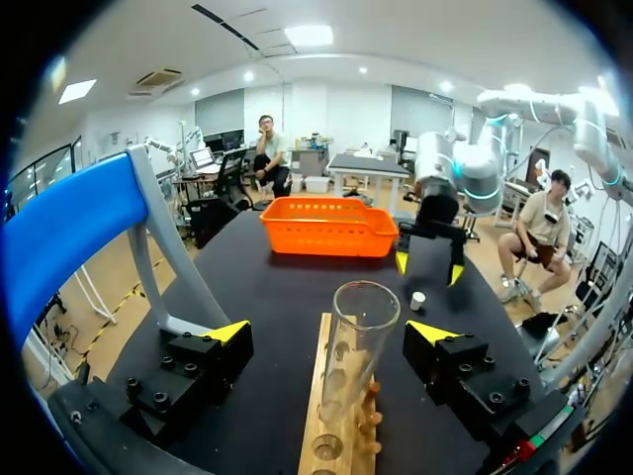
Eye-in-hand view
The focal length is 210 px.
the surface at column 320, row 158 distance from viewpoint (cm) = 359
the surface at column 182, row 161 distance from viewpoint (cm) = 203
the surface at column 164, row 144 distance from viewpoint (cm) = 172
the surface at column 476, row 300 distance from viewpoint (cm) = 33
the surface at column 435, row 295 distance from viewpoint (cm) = 35
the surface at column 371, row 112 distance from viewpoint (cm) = 426
